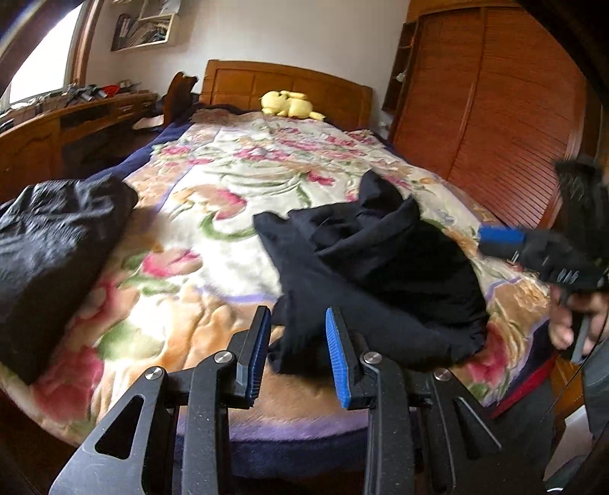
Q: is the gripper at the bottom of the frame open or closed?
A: It's open, with a gap between the two fingers.
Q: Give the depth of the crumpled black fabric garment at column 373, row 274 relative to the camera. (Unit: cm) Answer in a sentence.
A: From where the picture was taken, the crumpled black fabric garment at column 373, row 274 is about 19 centimetres away.
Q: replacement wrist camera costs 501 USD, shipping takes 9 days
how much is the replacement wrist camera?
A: 501 USD
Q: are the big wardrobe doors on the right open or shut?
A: The wardrobe doors look shut.
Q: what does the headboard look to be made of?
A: Brown wood
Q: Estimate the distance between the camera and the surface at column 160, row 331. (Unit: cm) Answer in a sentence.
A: The photo places the surface at column 160, row 331 at a depth of 17 centimetres.
